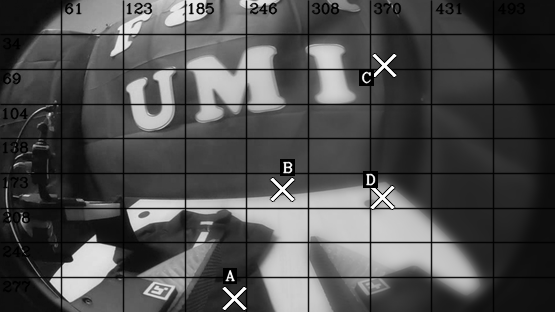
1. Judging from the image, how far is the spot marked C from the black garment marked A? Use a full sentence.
The spot marked C and the black garment marked A sit about 103.5 cm from each other.
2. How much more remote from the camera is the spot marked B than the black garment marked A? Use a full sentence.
The range offset of the spot marked B beyond the black garment marked A is 53.4 cm.
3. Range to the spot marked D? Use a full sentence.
The z-distance from the camera to the spot marked D is 61.1 cm.
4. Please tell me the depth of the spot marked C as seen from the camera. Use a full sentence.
The spot marked C lies at roughly 66.1 cm from the camera.
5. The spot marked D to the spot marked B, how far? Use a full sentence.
From the spot marked D to the spot marked B it is 41.0 cm.
